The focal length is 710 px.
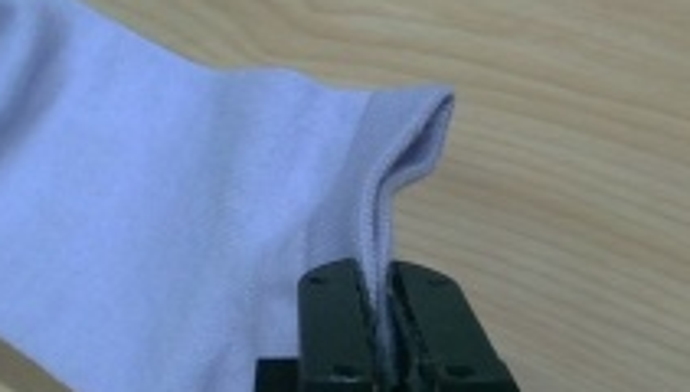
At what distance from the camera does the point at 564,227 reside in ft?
0.64

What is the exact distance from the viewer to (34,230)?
0.580 feet

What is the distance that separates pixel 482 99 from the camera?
223mm

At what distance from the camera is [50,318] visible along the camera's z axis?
0.17 metres

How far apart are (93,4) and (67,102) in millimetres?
93

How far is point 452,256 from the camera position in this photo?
192 mm

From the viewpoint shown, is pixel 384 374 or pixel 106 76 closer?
pixel 384 374

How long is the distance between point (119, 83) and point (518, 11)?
13.2 cm

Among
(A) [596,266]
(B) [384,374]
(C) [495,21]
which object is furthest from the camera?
(C) [495,21]

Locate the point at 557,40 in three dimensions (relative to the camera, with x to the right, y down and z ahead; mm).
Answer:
(67, -48, 235)

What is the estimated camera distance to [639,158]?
0.21m

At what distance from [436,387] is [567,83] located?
0.555 ft

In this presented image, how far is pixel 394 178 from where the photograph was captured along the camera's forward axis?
4.59 inches

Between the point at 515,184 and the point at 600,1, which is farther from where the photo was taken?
the point at 600,1

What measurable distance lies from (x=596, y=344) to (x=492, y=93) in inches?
3.37

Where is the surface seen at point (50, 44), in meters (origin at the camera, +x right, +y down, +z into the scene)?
(-0.077, -0.040, 0.187)

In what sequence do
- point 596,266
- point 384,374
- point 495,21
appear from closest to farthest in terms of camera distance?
1. point 384,374
2. point 596,266
3. point 495,21

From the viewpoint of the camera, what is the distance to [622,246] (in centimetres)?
18.9

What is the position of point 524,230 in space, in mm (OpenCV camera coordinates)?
(48, 10, 195)

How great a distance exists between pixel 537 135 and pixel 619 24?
0.174ft

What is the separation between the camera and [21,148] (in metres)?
0.18

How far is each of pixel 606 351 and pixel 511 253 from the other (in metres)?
0.04

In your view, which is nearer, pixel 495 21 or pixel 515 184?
pixel 515 184
